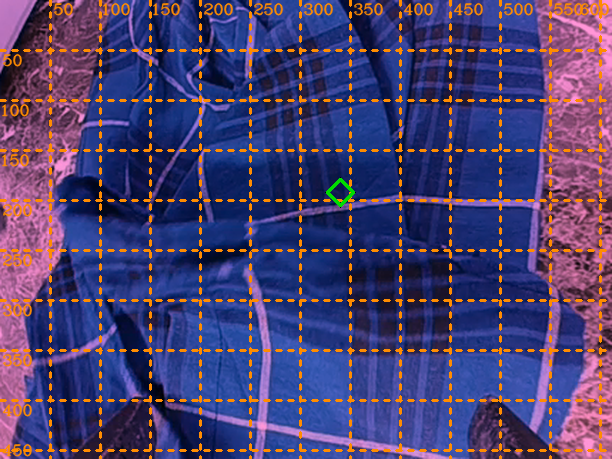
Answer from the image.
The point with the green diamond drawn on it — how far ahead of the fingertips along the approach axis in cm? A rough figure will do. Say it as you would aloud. thirteen centimetres
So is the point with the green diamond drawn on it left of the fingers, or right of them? right
